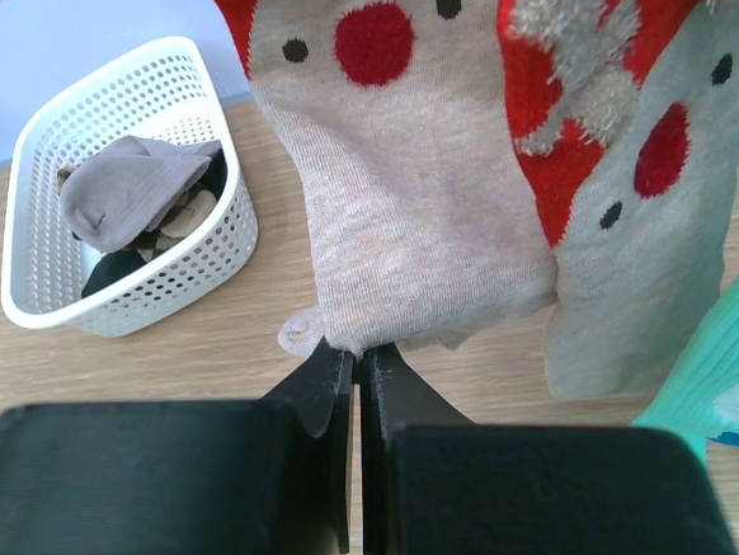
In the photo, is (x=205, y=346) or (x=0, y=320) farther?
(x=0, y=320)

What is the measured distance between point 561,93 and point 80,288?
21.09 inches

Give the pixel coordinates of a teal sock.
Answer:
(734,353)

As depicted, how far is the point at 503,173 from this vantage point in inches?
5.13

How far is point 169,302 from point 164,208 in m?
0.083

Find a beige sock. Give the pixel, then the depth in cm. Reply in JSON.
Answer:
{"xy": [404, 213], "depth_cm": 11.9}

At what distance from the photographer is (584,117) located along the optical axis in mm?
92

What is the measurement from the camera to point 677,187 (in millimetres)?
123

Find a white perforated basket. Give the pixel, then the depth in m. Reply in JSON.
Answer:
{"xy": [36, 161], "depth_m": 0.562}

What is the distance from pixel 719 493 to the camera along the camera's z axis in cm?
3.1

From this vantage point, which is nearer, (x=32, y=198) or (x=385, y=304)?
(x=385, y=304)

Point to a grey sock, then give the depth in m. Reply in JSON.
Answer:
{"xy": [131, 193], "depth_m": 0.434}

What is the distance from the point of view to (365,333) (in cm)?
11.5

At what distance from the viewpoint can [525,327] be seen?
358mm

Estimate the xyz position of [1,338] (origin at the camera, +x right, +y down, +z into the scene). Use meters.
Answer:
(-0.399, 0.066, 0.532)

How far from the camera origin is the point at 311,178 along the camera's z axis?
12.2 cm

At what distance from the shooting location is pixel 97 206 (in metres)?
0.429

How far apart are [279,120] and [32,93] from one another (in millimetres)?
720

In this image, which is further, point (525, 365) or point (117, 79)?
point (117, 79)

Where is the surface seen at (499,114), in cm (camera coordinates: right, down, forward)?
(3.5, -4.4, 13.4)

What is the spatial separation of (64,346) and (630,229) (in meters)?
0.534
